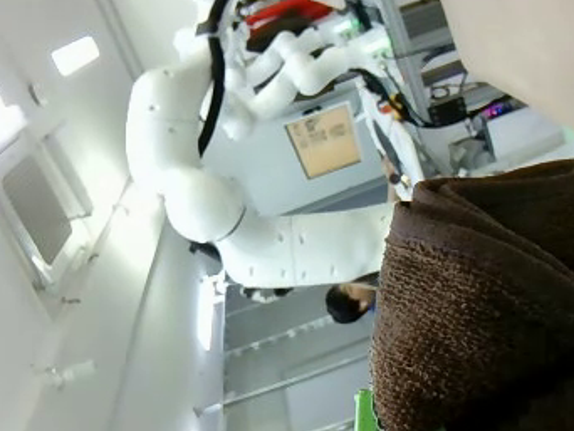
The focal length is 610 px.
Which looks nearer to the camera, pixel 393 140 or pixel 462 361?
pixel 462 361

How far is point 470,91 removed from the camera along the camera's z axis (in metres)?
2.35

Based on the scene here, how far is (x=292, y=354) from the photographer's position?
473.9 cm

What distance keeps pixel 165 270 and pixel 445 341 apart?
4.45 metres

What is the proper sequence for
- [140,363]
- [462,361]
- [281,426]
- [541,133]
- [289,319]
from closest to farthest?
[462,361]
[541,133]
[140,363]
[281,426]
[289,319]

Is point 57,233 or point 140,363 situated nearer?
point 57,233

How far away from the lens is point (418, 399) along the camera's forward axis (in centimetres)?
11.7

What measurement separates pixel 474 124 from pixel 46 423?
2202 mm

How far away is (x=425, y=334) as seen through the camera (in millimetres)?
118

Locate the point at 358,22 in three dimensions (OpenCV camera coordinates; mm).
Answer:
(303, -821, 2509)

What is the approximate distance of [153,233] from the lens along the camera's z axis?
453.1 centimetres

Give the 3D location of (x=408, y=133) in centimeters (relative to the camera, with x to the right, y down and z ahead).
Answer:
(48.8, -33.3, 241.8)

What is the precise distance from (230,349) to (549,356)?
16.391 feet

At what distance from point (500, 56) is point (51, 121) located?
3233 millimetres

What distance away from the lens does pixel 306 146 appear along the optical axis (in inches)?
130.02

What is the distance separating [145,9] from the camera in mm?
5550

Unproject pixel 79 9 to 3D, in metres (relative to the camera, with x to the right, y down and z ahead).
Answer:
(-1.709, -1.731, 4.709)

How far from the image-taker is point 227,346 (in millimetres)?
5005

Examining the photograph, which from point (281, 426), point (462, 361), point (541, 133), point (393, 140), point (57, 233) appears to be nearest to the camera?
point (462, 361)

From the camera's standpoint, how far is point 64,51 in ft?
13.43

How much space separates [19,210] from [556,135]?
2.44 meters

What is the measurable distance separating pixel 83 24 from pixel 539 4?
4.69m

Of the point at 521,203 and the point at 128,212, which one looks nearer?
the point at 521,203
